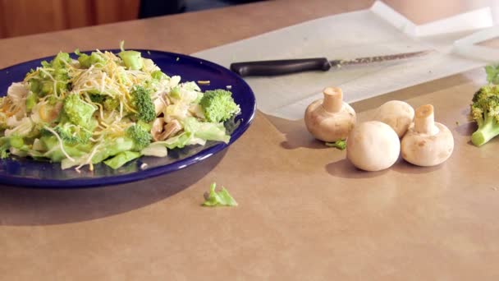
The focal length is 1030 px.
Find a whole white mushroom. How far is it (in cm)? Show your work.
Pixel: (427, 140)
Endpoints: (427, 104), (427, 165)
Size in the image = 165 − 104 = 61 px
Real size ≈ 5.2 cm
Distance from the camera = focal length × real size / size in the image = 1030 × 5.2 / 61 = 87.8 cm
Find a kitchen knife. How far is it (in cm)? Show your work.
Pixel: (308, 65)
Endpoints: (232, 70), (428, 52)
Size in the image = √((428 − 232)² + (70 − 52)²) = 197 px
Real size ≈ 20.4 cm
Distance from the camera = focal length × real size / size in the image = 1030 × 20.4 / 197 = 106.7 cm
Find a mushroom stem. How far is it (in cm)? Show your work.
Pixel: (425, 120)
Endpoints: (423, 105), (427, 133)
Size in the image = √((427 − 423)² + (133 − 105)²) = 28 px
Real size ≈ 2.4 cm
Distance from the camera = focal length × real size / size in the image = 1030 × 2.4 / 28 = 88.3 cm
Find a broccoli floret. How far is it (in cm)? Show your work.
Pixel: (218, 105)
Endpoints: (199, 102), (239, 109)
Size in the image = √((239 − 199)² + (109 − 102)²) = 41 px
Real size ≈ 3.5 cm
Distance from the camera = focal length × real size / size in the image = 1030 × 3.5 / 41 = 87.9 cm
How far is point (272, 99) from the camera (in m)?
1.030
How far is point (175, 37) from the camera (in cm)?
120.7
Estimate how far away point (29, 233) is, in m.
0.809
